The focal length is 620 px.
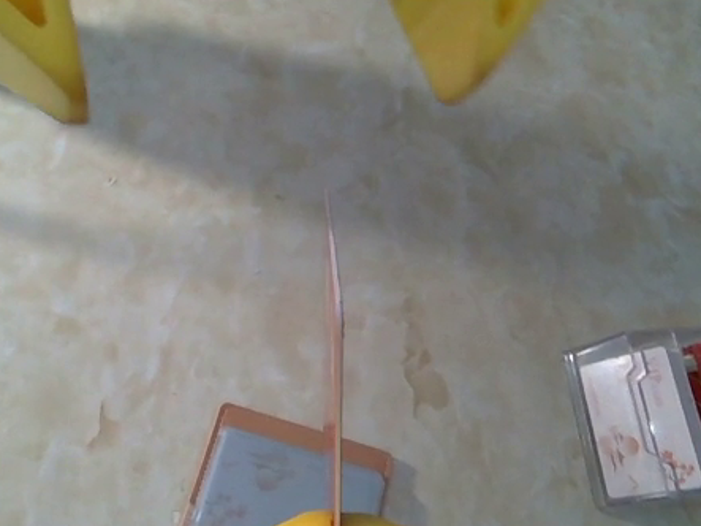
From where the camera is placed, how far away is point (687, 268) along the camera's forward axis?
501 millimetres

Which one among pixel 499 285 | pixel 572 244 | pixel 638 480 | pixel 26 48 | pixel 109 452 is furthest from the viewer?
pixel 572 244

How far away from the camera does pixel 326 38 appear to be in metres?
0.503

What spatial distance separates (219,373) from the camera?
35.6cm

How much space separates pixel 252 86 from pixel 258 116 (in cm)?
2.7

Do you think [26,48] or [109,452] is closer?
[26,48]

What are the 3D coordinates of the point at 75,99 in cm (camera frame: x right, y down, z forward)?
(-4.1, -2.5, 9.4)

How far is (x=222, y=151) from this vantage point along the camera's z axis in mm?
427

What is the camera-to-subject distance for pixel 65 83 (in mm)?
93

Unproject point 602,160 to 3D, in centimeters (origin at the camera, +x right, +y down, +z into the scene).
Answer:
(20.9, -8.4, 52.9)

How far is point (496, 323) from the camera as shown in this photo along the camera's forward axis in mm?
426

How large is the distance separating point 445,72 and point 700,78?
0.601 m

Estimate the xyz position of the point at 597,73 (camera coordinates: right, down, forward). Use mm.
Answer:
(222, -169, 579)

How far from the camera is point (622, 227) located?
0.501 m

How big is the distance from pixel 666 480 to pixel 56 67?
389 mm

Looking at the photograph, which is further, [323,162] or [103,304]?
[323,162]

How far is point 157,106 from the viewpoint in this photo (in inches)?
16.85

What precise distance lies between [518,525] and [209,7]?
0.424m

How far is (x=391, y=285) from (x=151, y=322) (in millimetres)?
156

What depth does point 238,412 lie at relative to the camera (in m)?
0.345

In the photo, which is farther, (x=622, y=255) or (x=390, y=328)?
(x=622, y=255)

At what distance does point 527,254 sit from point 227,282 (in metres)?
0.220

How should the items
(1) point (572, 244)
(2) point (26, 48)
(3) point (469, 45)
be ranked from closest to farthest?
(2) point (26, 48) → (3) point (469, 45) → (1) point (572, 244)
